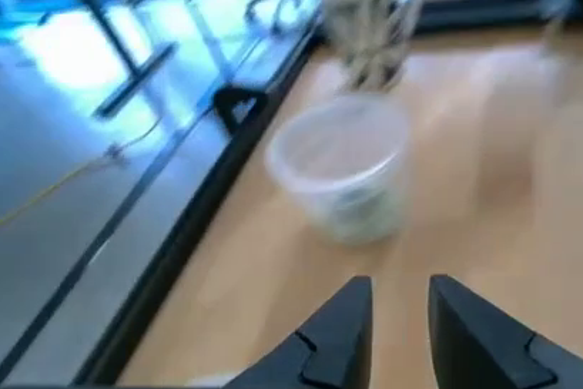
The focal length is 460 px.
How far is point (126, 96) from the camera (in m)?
2.763
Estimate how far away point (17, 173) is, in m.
2.397
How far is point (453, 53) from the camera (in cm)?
54.9
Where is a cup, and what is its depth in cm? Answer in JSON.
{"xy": [371, 0], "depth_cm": 45.2}
